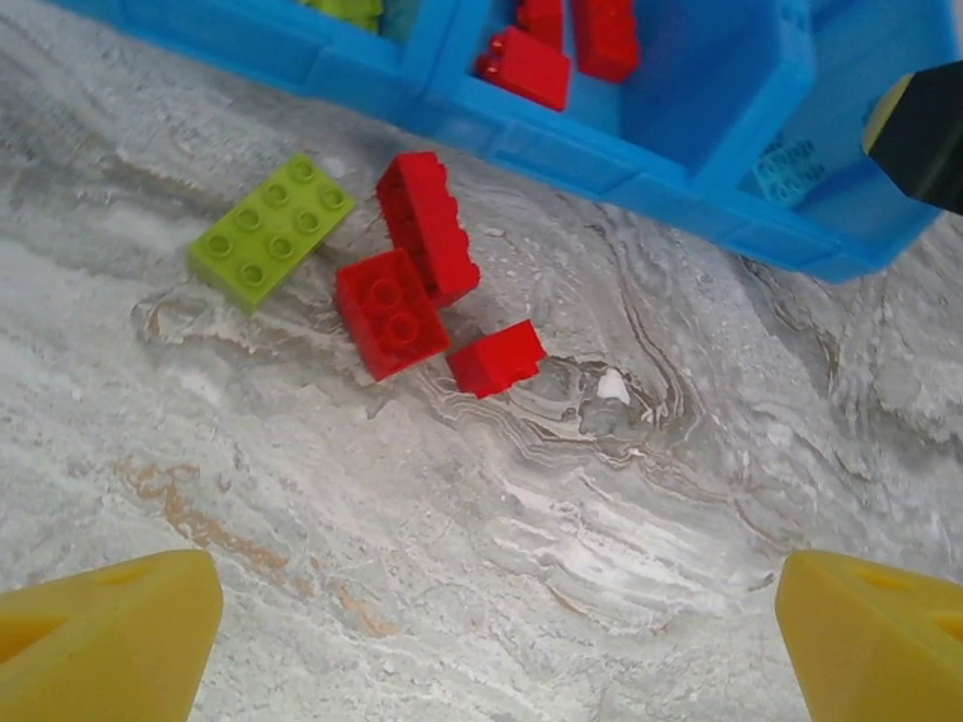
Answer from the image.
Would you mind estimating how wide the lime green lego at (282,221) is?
about 3 centimetres
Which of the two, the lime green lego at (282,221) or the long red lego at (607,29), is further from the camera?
the long red lego
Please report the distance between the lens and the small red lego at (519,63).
about 29 centimetres
